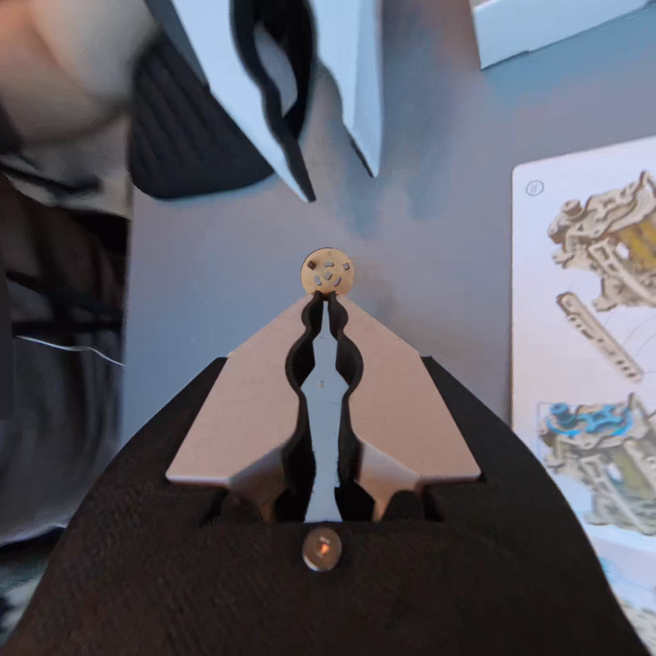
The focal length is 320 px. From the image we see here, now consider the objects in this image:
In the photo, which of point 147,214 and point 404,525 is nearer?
point 404,525

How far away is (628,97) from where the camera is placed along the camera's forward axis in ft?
0.411

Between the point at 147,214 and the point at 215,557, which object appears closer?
the point at 215,557

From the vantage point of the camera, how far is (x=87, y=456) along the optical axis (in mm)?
331

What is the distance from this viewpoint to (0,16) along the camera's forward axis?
26.0 centimetres

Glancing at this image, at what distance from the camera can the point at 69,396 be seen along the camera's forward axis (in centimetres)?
30.9

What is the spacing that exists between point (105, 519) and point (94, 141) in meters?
2.481

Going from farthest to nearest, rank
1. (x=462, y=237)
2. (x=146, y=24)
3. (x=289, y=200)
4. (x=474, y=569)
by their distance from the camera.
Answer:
(x=146, y=24) > (x=289, y=200) > (x=462, y=237) > (x=474, y=569)

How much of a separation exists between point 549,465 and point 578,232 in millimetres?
96

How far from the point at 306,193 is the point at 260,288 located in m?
0.083

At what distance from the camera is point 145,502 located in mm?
61

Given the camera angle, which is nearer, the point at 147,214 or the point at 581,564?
the point at 581,564

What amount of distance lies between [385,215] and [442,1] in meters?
0.108

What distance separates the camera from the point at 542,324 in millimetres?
138

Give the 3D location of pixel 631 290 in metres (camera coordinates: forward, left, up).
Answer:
(0.124, -0.116, 0.015)

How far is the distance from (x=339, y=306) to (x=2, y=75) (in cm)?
37.7

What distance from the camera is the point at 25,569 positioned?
465 millimetres

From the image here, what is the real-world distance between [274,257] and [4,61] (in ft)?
0.972

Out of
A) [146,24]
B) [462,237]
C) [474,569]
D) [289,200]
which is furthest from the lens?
[146,24]

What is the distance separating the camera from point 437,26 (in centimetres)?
16.3

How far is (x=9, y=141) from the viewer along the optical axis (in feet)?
1.003

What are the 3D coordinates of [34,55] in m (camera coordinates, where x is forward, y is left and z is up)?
(0.271, 0.249, 0.232)

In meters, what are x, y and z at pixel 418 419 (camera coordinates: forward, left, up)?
(0.076, -0.021, -0.021)
